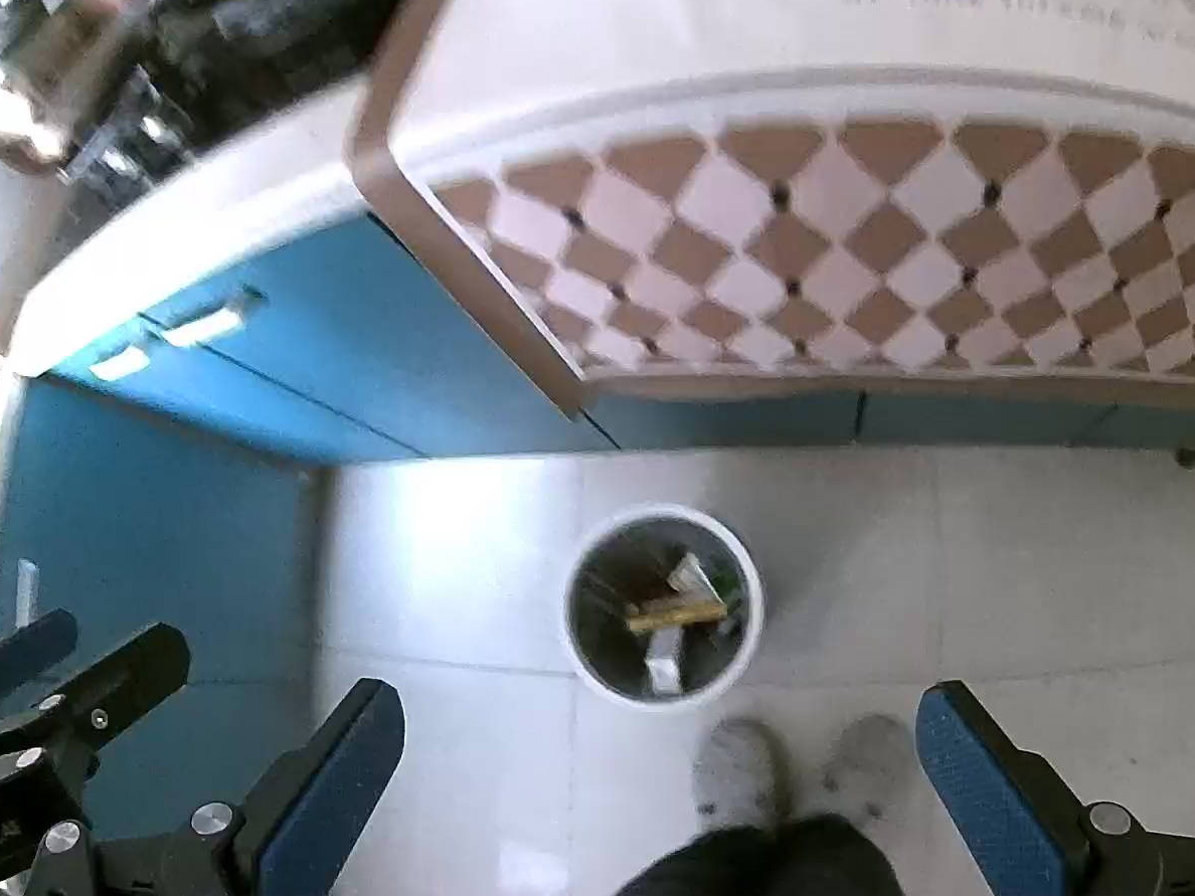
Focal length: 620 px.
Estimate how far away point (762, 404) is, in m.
0.741
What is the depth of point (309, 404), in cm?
74.0
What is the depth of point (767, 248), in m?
0.352
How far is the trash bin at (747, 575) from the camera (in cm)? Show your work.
Real span: about 24.6 cm
Edge pixels: (648, 508), (676, 706)
Apparent span = sqrt((676 - 648)^2 + (706 - 508)^2) = 200 px
Distance from the camera = focal length * real span / apparent span = 620 * 24.6 / 200 = 76.3 cm
